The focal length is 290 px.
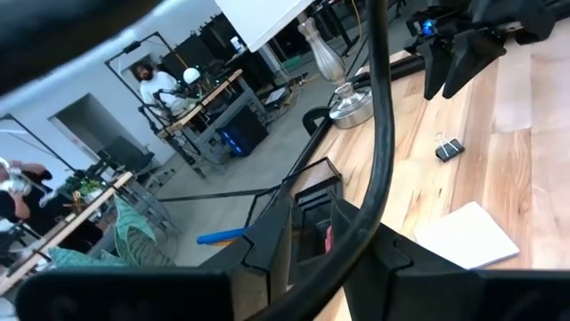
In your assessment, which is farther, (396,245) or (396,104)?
(396,104)

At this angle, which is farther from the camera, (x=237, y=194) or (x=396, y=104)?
(x=237, y=194)

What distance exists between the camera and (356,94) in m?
0.677

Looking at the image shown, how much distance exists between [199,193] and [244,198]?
1076 millimetres

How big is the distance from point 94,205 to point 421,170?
2759 millimetres

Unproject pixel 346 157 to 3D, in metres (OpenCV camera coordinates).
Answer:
(0.120, -0.012, 0.584)

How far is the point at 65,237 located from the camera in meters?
2.292

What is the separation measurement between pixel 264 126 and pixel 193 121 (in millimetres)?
961

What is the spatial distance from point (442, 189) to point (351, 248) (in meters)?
0.367

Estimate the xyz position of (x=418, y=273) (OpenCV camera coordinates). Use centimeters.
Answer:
(2.5, 2.1, 5.5)

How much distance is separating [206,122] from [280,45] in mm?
2645

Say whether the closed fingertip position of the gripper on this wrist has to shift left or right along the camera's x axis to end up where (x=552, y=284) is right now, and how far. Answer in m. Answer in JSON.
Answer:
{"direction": "right", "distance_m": 0.022}

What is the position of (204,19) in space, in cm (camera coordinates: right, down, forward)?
(-128.3, -224.1, 446.2)

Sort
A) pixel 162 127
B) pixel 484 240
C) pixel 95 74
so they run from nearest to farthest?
1. pixel 484 240
2. pixel 162 127
3. pixel 95 74

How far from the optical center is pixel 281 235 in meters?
0.075

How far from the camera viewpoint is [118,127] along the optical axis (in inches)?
168.13

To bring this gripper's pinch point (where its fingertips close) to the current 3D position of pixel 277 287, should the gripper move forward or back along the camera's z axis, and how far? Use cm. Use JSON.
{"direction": "back", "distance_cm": 4.5}

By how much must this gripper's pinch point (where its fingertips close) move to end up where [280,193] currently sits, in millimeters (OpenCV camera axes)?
(-22, 42, 482)

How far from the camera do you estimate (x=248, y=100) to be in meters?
3.844

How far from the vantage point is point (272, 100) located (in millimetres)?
4379

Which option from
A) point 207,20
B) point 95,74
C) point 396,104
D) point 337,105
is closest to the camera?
point 396,104

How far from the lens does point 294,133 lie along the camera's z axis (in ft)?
10.779

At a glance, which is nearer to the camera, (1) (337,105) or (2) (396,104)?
(2) (396,104)

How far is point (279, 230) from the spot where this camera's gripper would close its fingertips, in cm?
3.4

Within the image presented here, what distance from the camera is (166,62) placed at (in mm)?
3932

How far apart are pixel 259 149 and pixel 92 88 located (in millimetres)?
2635

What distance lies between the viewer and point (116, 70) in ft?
12.879
